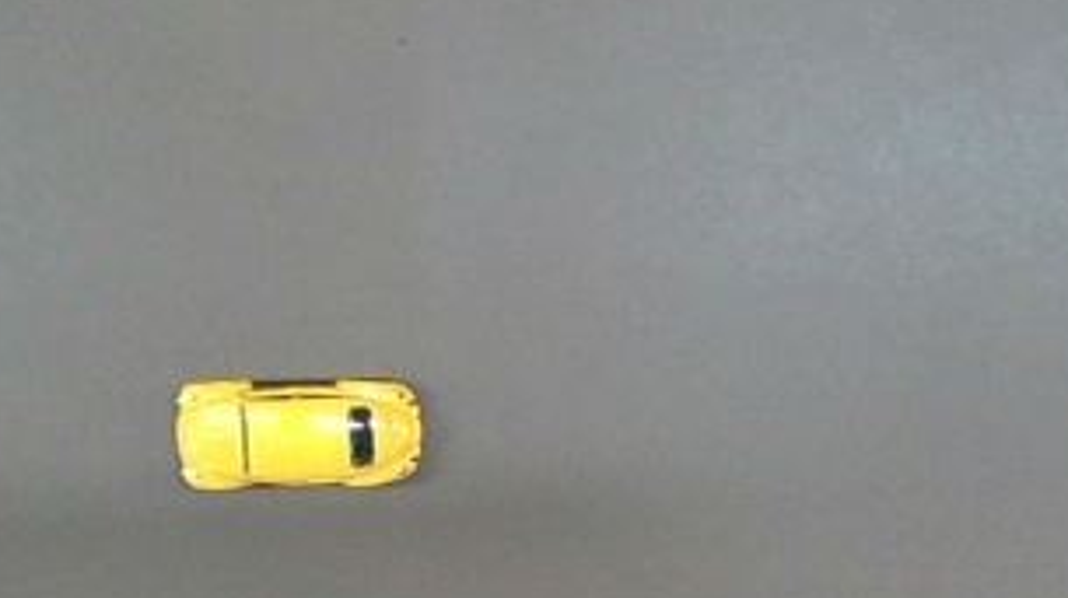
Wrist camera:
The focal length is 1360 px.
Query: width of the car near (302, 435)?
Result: Around 4.4 cm.
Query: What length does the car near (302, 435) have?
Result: Around 10.4 cm.
